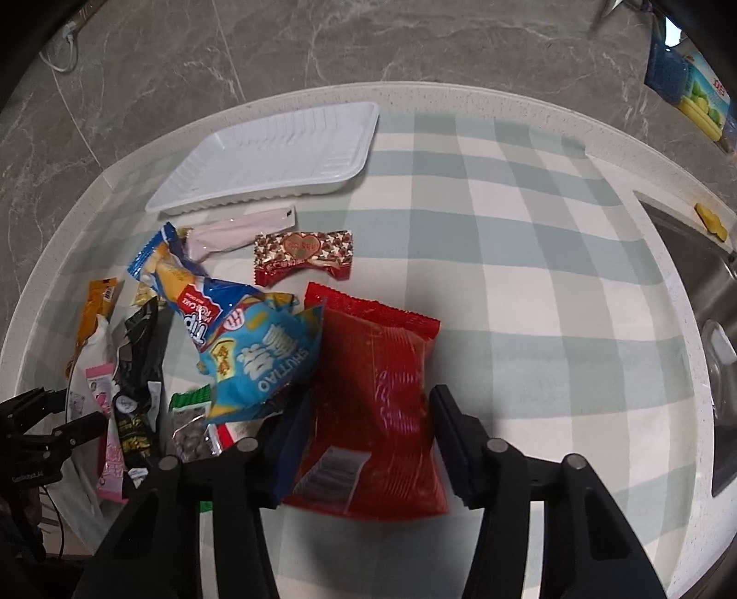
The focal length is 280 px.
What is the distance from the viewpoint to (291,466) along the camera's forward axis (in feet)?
0.260

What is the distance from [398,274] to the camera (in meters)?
0.186

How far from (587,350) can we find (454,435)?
0.135 meters

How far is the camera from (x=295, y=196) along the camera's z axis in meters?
0.243

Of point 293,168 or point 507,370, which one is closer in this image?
point 507,370

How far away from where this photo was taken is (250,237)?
7.99 inches

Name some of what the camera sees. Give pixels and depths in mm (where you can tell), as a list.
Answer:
- blue packet (263,364): 109 mm
- steel sink (700,286)
- flat red packet (369,350): 119 mm
- small red heart-print packet (304,254): 183 mm
- white tray (258,157): 301 mm

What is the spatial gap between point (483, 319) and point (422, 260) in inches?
2.32

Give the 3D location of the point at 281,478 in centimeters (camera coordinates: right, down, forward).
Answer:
(-2.5, 4.6, 6.8)

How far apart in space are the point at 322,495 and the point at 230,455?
45 millimetres

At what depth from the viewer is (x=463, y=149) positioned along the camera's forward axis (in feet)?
0.864

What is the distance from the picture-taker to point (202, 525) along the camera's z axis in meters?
0.115

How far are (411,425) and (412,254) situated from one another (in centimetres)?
12.5

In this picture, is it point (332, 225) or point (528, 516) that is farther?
point (332, 225)

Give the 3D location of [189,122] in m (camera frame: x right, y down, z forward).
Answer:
(-0.311, -0.336, 0.322)

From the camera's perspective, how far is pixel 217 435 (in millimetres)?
133

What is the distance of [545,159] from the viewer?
0.255 m

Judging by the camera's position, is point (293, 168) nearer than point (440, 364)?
No
